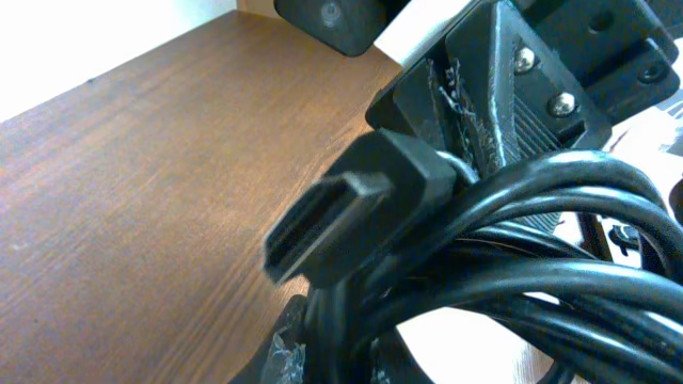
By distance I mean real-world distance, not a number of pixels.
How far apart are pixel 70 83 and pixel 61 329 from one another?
0.414 metres

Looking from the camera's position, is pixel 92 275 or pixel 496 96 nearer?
pixel 496 96

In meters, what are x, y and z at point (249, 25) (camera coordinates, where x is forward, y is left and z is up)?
(0.782, 0.211, 0.381)

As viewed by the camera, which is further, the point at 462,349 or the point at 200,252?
the point at 200,252

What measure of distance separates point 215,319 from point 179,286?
0.158 feet

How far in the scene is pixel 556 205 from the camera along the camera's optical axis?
2.84 inches

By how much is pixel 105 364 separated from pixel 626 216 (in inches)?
12.79

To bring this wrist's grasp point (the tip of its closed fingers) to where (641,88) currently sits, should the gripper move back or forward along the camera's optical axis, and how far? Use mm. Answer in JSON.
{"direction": "forward", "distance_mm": 21}

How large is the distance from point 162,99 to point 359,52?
47.9 centimetres

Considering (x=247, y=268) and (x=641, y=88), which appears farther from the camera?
(x=247, y=268)

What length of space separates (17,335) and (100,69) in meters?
0.450

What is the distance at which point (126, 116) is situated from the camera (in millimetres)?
482

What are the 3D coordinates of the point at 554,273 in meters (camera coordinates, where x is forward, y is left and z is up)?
(0.068, -0.042, -0.016)

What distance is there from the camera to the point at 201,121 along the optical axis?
493mm

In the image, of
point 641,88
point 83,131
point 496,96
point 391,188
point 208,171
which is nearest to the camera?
point 391,188

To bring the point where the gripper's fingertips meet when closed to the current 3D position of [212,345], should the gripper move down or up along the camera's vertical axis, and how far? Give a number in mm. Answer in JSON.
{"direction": "down", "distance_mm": 88}

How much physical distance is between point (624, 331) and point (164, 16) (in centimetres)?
79.2

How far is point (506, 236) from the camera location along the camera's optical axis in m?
0.077

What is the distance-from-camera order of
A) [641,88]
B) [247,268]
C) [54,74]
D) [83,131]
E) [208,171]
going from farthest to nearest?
[54,74] → [83,131] → [208,171] → [247,268] → [641,88]

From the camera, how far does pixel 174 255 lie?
329 millimetres

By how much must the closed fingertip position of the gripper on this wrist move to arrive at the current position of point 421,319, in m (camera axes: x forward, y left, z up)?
(0.216, -0.072, -0.081)

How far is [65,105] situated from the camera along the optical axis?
0.487 metres

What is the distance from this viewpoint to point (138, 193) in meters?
0.382

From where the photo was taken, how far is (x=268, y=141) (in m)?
0.474

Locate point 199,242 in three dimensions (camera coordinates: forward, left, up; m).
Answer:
(0.343, 0.142, -0.050)

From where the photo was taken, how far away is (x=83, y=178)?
38.9 cm

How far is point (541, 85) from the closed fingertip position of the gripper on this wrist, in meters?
0.097
